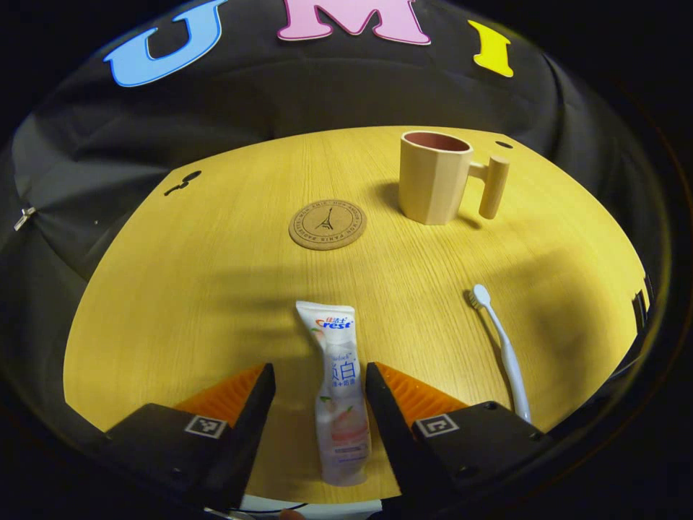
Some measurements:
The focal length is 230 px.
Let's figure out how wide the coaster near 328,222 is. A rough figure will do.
About 9 centimetres, judging by the image.

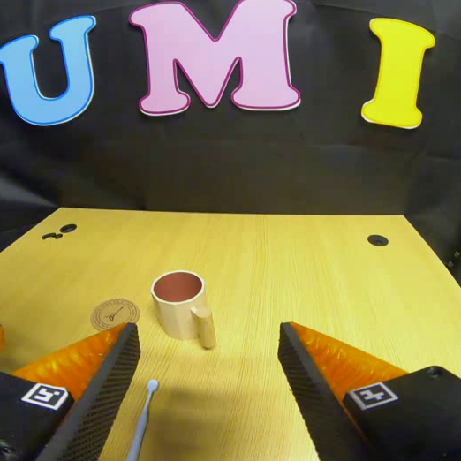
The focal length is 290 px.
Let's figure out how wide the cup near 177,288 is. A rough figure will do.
About 6 centimetres, judging by the image.

